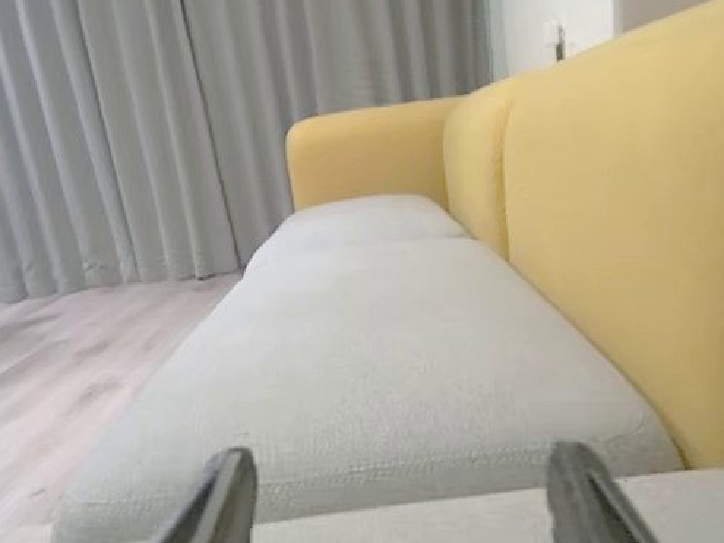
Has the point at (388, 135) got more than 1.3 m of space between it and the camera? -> yes
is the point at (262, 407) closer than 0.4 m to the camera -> no
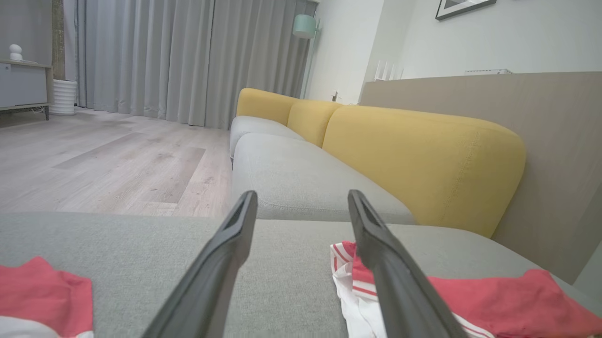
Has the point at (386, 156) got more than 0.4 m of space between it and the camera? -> yes
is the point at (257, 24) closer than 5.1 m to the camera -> yes
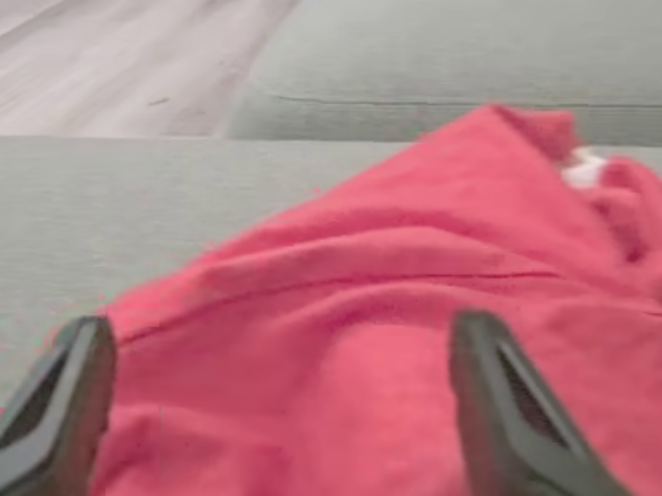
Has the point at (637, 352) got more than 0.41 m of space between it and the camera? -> no
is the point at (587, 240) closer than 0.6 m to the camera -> yes
